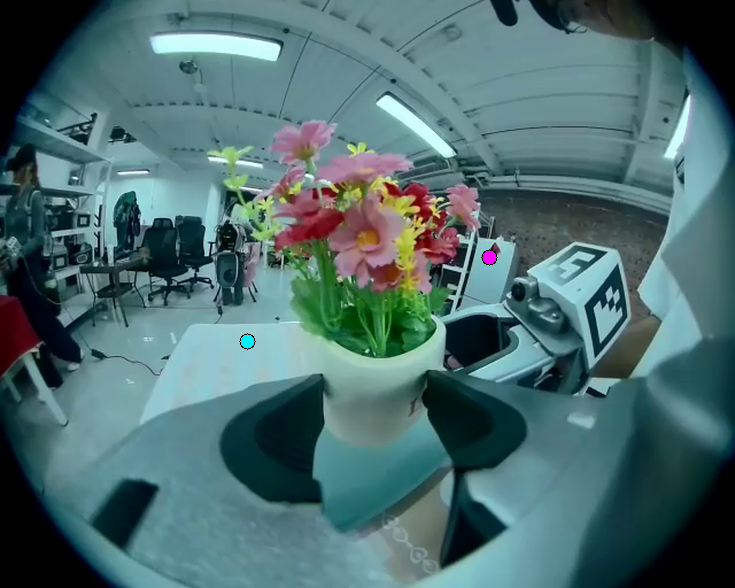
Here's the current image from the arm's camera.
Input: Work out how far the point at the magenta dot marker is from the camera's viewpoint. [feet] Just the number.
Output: 6.7
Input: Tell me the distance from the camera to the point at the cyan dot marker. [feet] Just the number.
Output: 1.2
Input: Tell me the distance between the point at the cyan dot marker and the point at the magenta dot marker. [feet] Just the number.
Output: 8.4
